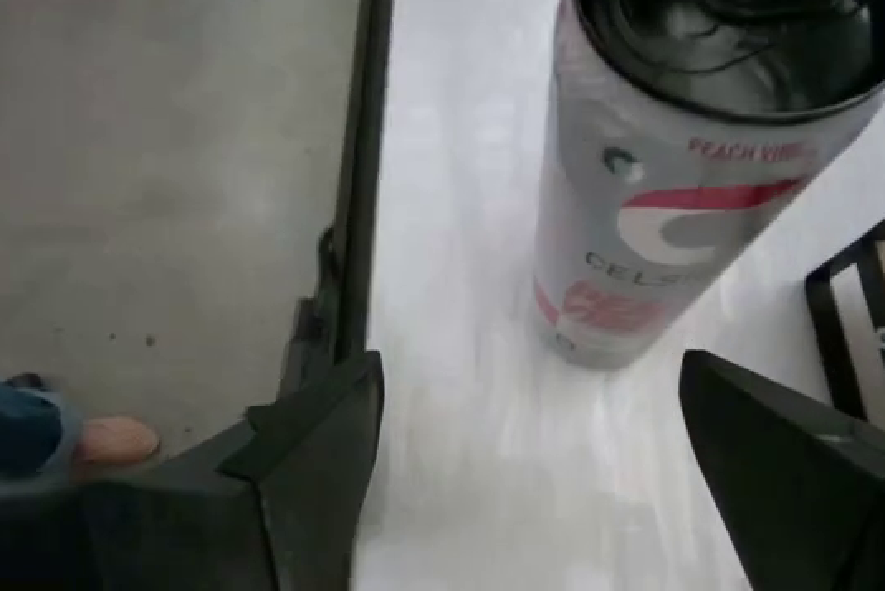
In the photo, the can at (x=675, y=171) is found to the right of the gripper.
